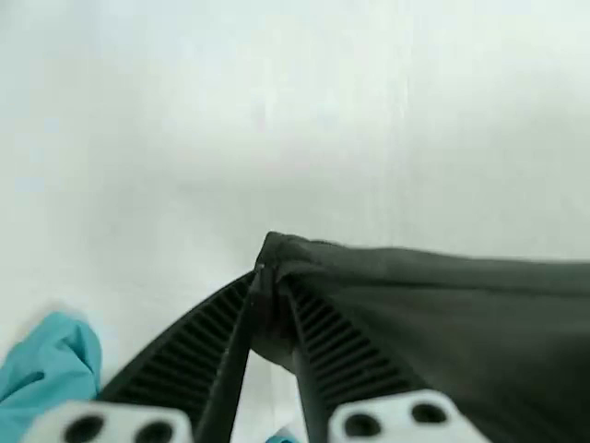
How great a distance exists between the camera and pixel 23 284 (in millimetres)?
366

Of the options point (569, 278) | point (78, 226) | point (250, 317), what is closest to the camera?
point (250, 317)

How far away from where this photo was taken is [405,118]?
31.3 centimetres

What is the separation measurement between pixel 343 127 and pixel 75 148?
9.48 inches

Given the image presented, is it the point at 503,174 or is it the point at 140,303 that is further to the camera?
the point at 140,303

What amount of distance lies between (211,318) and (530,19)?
0.324 m

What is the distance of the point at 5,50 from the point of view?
414 mm

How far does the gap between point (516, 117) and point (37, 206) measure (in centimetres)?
40.1

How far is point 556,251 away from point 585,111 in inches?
3.94

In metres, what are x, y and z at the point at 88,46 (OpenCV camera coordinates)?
(-0.192, -0.164, 0.389)

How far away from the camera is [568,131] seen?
0.944 feet

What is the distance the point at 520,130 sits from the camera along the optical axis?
0.295 m

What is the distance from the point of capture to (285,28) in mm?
344

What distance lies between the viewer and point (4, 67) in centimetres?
41.0

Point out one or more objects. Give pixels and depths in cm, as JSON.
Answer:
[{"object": "teal cloth", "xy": [51, 365], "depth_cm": 30.5}]

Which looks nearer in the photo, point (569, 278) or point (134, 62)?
point (569, 278)

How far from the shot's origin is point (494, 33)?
12.10 inches

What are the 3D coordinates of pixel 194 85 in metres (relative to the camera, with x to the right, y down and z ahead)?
(-0.086, -0.117, 0.357)
